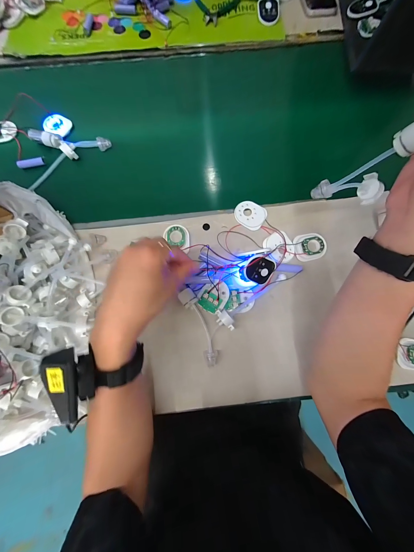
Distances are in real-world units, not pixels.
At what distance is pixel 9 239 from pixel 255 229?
1.321 ft

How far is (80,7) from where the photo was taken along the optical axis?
0.51 metres

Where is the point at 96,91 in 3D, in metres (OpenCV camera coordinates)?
(-0.275, -0.457, 0.521)

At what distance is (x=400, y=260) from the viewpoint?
0.664 feet

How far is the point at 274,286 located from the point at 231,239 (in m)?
0.12

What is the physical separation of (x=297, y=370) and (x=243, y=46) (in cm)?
71.2

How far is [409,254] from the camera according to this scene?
0.652ft

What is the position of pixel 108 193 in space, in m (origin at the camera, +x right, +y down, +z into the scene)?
(-0.276, -0.232, 0.589)

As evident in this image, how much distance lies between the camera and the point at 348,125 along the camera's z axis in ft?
1.95

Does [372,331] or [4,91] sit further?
[4,91]

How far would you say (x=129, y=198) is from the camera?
2.093ft

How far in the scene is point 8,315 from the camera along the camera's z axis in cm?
29.6

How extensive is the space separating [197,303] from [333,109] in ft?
2.29

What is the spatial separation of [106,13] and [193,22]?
0.21 meters

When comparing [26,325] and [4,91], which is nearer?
[26,325]

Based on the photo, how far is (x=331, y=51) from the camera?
52.3cm

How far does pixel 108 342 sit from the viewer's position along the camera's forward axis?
0.697 feet

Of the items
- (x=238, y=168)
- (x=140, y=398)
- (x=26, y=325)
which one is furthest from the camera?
(x=238, y=168)

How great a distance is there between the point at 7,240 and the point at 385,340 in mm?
532

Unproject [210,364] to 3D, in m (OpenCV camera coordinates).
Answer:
(0.005, 0.143, 0.342)

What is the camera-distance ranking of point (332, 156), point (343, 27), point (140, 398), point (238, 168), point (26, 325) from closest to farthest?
1. point (140, 398)
2. point (26, 325)
3. point (343, 27)
4. point (332, 156)
5. point (238, 168)

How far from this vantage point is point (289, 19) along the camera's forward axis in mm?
511

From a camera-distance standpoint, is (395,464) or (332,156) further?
(332,156)
